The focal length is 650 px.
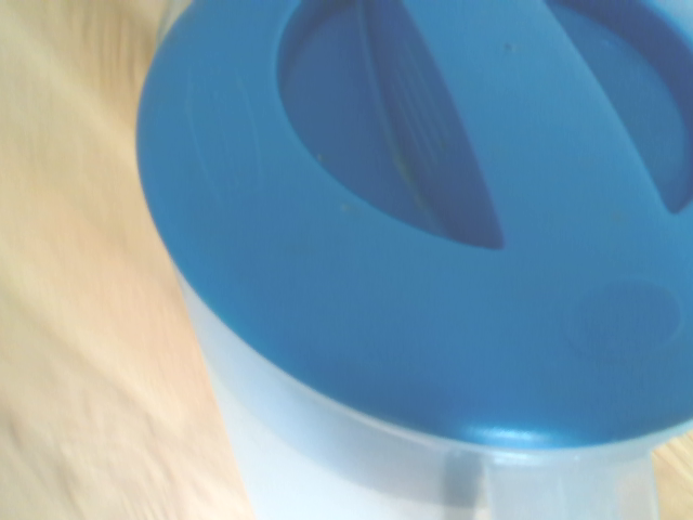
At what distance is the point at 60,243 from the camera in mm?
378

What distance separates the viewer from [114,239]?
384 millimetres

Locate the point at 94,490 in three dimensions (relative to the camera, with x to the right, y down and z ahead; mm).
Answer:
(-152, 138, 400)

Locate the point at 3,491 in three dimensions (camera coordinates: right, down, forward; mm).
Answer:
(-200, 134, 385)

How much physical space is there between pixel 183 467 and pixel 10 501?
0.325ft

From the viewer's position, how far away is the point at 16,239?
0.37 metres

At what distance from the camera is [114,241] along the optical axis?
384 millimetres

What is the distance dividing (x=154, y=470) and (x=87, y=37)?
0.856ft

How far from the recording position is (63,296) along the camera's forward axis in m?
0.38

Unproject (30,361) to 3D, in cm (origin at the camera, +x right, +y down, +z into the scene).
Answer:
(-18.2, 5.8, 38.2)

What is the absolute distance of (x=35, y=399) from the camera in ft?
1.26

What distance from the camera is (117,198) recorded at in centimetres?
38.1

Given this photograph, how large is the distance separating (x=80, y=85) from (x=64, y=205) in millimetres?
68

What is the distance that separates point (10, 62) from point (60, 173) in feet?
0.21

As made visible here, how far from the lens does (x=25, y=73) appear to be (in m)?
0.37

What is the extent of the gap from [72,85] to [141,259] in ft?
0.34

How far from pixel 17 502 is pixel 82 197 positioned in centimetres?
18.3

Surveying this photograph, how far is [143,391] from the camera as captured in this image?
0.40m
